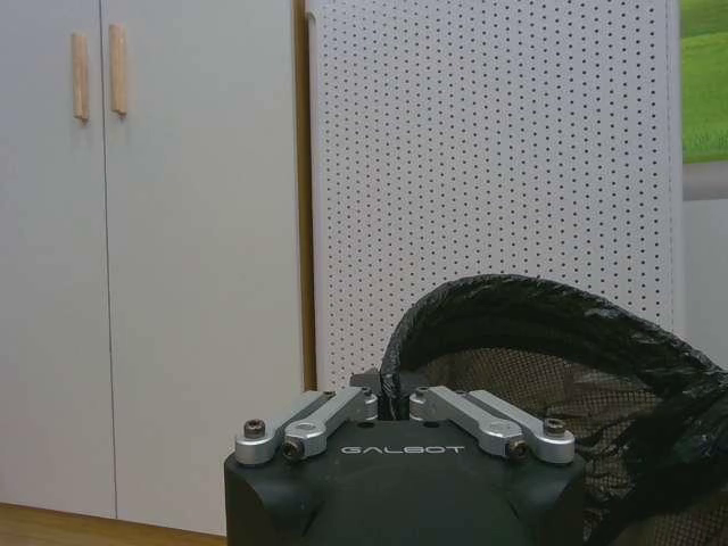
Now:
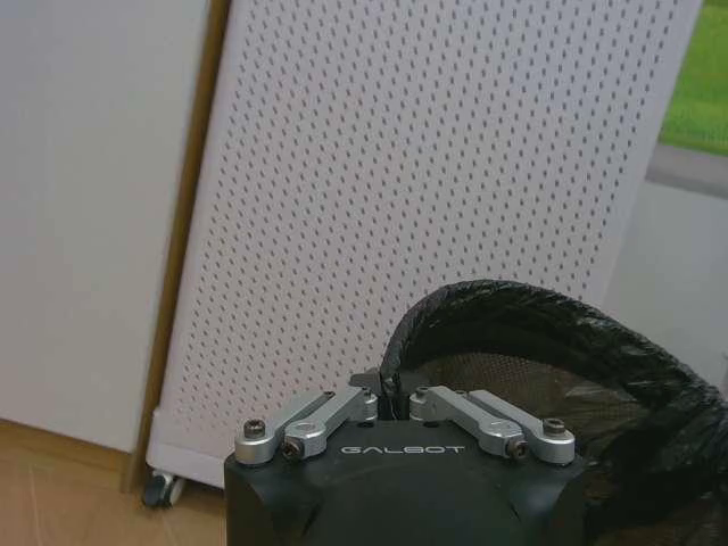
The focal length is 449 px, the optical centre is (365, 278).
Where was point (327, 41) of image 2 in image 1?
[385, 190]
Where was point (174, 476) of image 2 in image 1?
out of view
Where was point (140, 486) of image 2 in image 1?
out of view
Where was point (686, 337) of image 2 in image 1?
out of view
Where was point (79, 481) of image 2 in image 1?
out of view
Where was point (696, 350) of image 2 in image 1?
out of view
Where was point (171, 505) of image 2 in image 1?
out of view
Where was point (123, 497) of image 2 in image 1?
out of view
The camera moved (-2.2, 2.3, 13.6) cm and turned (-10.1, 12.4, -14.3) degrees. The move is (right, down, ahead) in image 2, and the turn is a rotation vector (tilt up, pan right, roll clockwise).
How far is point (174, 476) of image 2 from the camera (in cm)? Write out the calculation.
Same point in image 1: out of view, so can't triangulate
Depth ≈ 67.8 cm
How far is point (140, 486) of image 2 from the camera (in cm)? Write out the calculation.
Same point in image 1: out of view, so can't triangulate
Depth ≈ 68.7 cm
